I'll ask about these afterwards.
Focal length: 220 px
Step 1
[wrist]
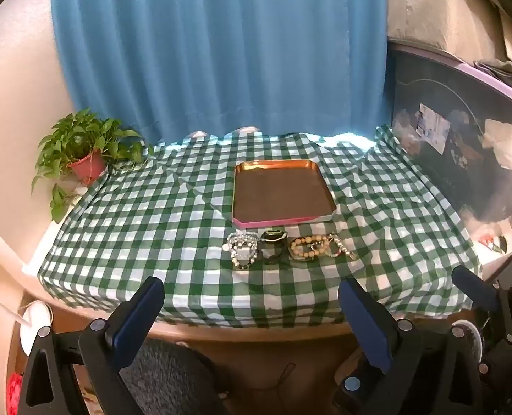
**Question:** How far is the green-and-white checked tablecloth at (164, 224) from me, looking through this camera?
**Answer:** ~20.5 inches

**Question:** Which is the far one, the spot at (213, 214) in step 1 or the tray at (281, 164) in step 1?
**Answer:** The tray at (281, 164) in step 1

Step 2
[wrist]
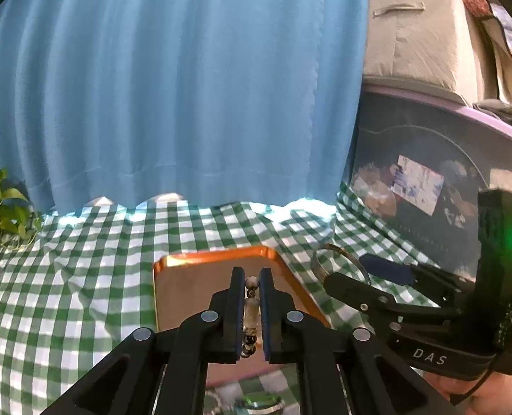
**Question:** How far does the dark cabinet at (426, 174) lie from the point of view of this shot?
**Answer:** ~16.7 inches

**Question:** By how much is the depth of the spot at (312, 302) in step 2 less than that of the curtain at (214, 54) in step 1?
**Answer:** 10.1 inches

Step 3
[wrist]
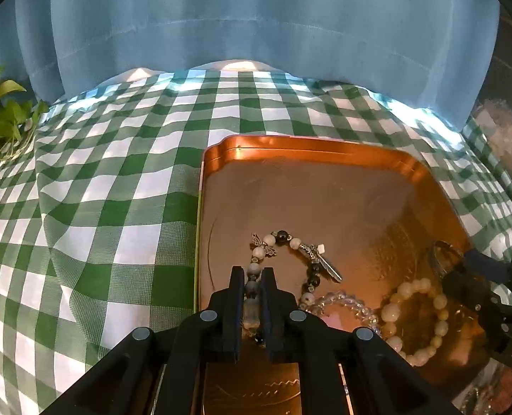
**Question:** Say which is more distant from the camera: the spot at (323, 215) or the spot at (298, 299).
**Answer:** The spot at (323, 215)

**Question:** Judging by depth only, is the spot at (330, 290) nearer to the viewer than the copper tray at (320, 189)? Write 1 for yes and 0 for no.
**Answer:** 1

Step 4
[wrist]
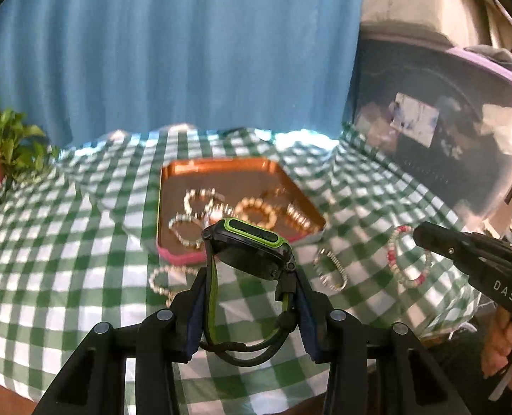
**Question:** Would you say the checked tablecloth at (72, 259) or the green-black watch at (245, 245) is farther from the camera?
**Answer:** The checked tablecloth

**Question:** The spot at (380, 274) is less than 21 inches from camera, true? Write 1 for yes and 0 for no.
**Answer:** 1

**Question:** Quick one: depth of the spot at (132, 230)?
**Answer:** ~11.1 inches

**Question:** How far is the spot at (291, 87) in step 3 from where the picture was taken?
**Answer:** ~12.5 inches

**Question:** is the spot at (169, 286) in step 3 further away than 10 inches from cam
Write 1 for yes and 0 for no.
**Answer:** 0

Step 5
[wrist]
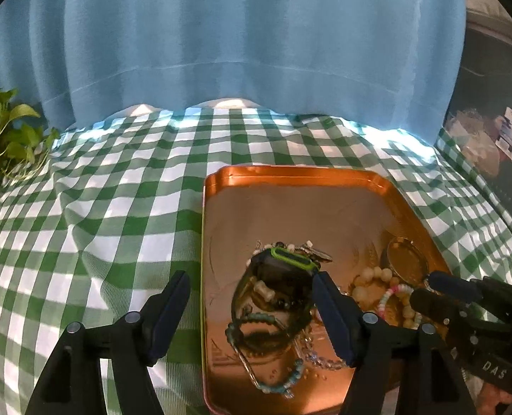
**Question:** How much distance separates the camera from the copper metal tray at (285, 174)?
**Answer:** ~10.4 inches

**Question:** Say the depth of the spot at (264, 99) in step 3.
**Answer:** ~10.9 inches

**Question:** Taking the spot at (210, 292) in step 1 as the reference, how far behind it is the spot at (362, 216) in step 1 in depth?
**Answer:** ~4.2 inches

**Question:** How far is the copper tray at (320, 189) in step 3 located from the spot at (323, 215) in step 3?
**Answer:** ~1.1 inches

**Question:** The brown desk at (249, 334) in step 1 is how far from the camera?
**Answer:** ~23.3 inches

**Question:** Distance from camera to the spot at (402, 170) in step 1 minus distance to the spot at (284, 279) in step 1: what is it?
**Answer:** ~8.9 inches

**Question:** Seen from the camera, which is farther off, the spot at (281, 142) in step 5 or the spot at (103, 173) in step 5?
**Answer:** The spot at (281, 142) in step 5

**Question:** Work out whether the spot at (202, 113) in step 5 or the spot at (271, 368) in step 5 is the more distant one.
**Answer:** The spot at (202, 113) in step 5

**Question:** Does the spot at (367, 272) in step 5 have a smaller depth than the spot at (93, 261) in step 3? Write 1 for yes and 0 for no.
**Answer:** 0

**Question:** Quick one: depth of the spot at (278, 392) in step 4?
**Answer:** ~5.8 inches

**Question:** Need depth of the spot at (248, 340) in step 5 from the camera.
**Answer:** ~5.2 inches

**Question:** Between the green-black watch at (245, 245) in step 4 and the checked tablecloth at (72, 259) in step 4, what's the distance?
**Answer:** ~11.3 inches

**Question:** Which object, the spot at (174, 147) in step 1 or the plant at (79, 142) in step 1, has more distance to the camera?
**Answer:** The spot at (174, 147) in step 1

